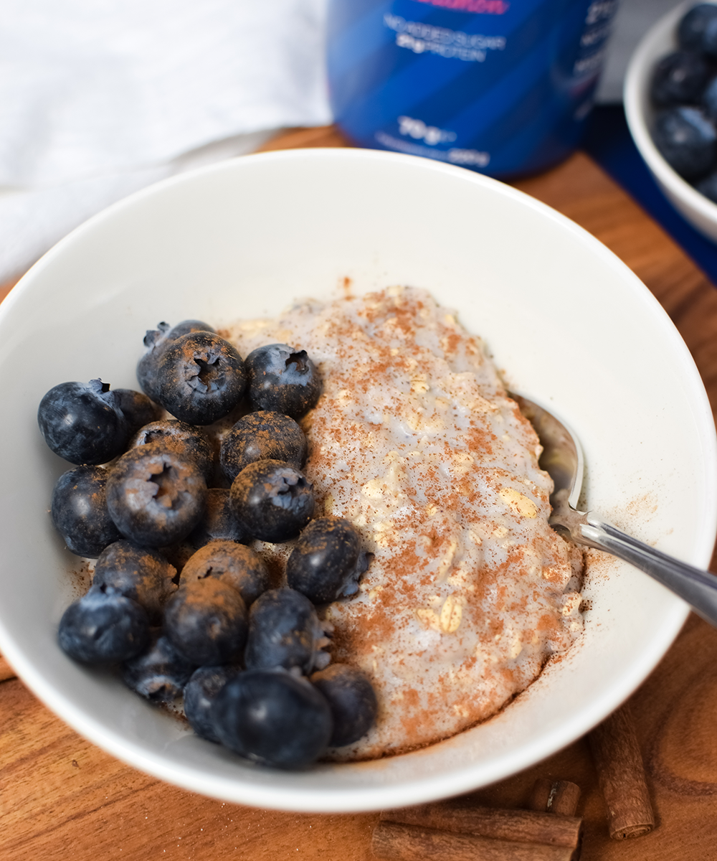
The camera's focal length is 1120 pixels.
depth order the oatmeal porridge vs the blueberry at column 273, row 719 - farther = The oatmeal porridge
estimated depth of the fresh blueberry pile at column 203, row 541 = 21.4 cm
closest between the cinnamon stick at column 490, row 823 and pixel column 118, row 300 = The cinnamon stick at column 490, row 823
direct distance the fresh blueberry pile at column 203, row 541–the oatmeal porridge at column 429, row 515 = 4.4 cm
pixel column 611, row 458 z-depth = 23.3 cm
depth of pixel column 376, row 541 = 21.2 cm
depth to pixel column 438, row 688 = 20.0 cm
